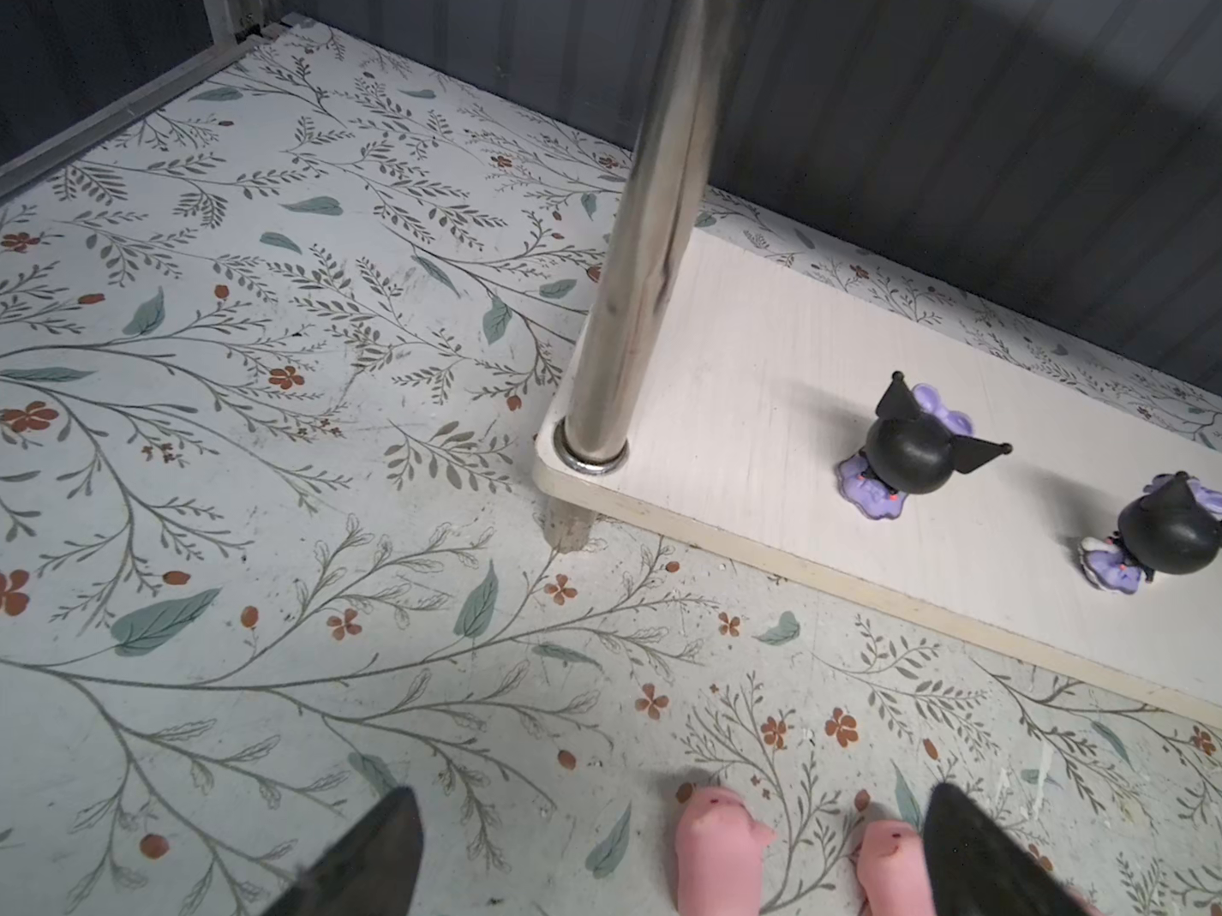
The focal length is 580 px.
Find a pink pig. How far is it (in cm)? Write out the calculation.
Location: (725, 837)
Edge pixels: (678, 861), (762, 878)
Size in the image = √((762 − 678)² + (878 − 861)²) = 86 px
Real size ≈ 3.0 cm
Depth = focal length × real size ÷ size in the image = 580 × 3.0 ÷ 86 = 20.2 cm
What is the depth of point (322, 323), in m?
0.31
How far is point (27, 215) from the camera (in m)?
0.28
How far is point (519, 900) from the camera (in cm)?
19.9
